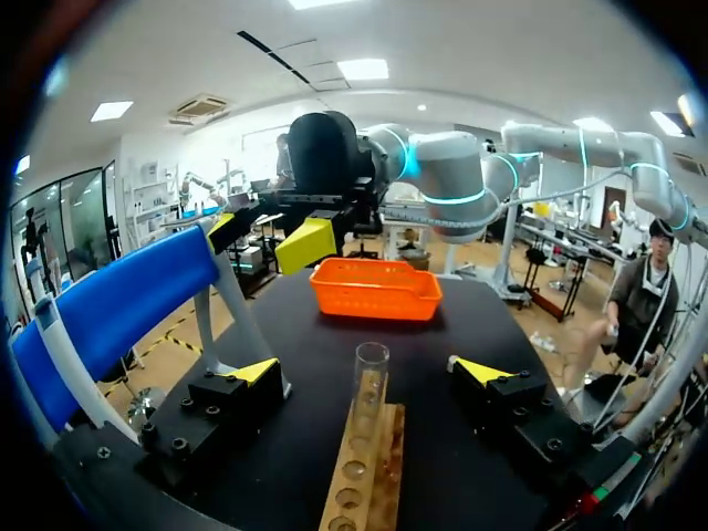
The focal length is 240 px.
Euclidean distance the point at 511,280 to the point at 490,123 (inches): 143.4
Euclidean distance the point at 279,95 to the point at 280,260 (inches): 170.5
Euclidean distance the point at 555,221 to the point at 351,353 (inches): 177.6
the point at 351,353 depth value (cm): 42.6
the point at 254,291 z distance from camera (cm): 221.5
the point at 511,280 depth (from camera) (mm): 2246
